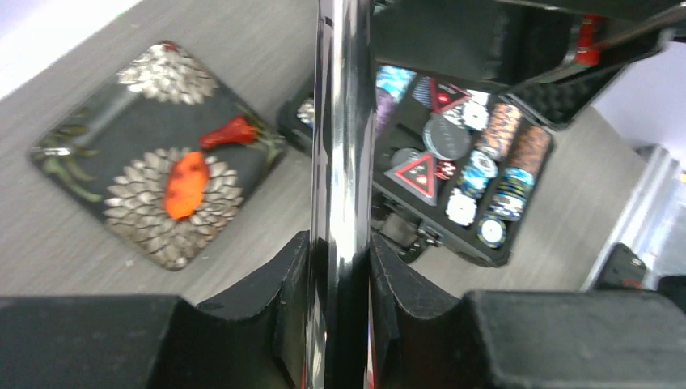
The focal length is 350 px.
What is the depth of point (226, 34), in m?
0.43
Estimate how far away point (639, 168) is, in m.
0.60
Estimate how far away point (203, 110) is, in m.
0.40
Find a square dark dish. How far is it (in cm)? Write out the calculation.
Position in the image: (82, 130)
Opposite edges: (94, 92), (232, 218)
Apparent size = √((232 - 94)² + (218 - 92)²) = 187 px
Real size ≈ 19.7 cm
Depth = focal length · real size / apparent size = 350 · 19.7 / 187 = 36.9 cm
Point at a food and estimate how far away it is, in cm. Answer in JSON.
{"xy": [186, 182], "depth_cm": 37.1}
